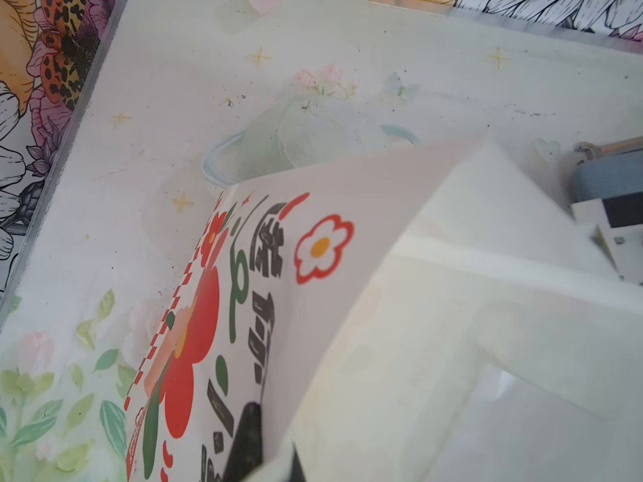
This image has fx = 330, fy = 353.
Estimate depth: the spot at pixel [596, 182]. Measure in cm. approximately 43.5 cm
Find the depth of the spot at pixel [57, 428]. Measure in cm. approximately 28.9 cm
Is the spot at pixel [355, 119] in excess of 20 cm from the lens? yes
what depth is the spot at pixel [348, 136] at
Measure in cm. approximately 42.7 cm
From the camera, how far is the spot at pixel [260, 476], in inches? approximately 2.6 in
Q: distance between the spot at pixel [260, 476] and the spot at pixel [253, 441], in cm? approximately 1.0 cm
